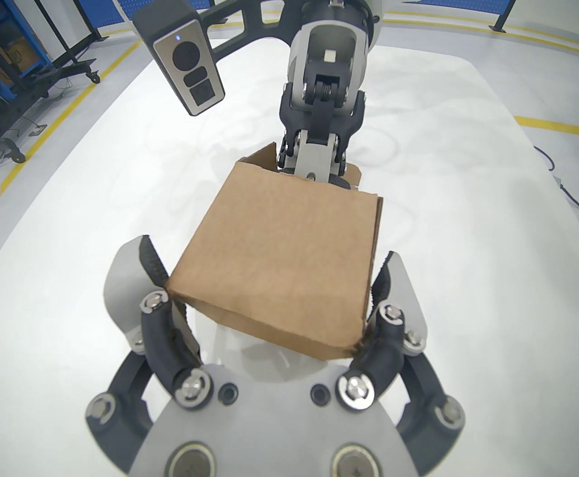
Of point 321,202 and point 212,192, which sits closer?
point 321,202

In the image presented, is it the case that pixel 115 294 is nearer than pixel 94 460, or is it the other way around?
pixel 115 294

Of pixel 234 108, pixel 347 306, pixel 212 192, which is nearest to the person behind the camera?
pixel 347 306

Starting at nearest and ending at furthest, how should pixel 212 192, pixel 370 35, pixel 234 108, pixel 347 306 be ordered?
pixel 347 306, pixel 370 35, pixel 212 192, pixel 234 108

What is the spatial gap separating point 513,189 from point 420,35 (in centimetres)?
267.0

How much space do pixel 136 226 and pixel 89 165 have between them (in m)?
0.127

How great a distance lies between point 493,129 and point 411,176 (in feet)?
0.562

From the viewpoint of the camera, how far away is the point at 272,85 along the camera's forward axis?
1.039 ft

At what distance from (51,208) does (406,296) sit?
0.327 m

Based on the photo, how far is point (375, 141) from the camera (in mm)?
253

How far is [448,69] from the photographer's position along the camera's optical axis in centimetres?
34.3

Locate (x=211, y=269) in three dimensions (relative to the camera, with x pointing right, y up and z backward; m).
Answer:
(-0.030, -0.012, -0.099)

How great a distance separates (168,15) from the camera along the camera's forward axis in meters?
0.111

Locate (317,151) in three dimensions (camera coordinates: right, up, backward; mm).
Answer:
(22, 50, -117)

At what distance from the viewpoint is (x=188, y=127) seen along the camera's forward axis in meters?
0.274

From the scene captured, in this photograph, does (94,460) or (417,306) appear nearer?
(417,306)

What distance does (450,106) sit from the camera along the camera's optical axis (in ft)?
0.947

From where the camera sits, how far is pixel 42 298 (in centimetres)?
16.9

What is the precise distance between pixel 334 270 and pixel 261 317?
38 mm

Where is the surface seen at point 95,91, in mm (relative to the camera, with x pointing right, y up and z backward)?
(-1494, 1252, -1654)

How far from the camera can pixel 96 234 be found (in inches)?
7.83

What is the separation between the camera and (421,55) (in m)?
0.367

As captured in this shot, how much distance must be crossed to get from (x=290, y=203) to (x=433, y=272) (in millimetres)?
141
